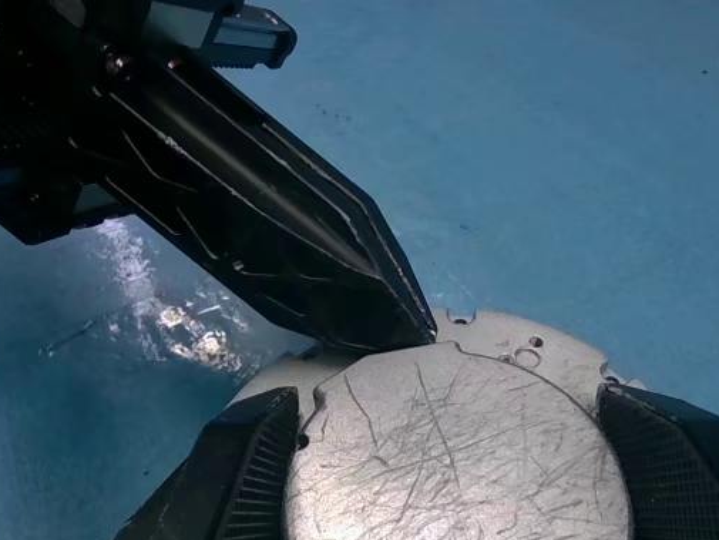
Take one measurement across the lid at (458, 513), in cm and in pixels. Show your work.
True size ≈ 5.1 cm
Edge pixels: (286, 504), (631, 522)
Apparent size = √((631 - 286)² + (522 - 504)²) = 345 px
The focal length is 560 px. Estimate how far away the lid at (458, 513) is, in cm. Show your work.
Distance from the camera = focal length × true size / apparent size = 560 × 5.1 / 345 = 8.3 cm
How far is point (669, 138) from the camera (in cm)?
22.8
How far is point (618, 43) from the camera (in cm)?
28.1
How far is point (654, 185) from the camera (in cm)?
20.8
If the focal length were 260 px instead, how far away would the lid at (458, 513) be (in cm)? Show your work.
Distance from the camera = focal length × true size / apparent size = 260 × 5.1 / 345 = 3.8 cm
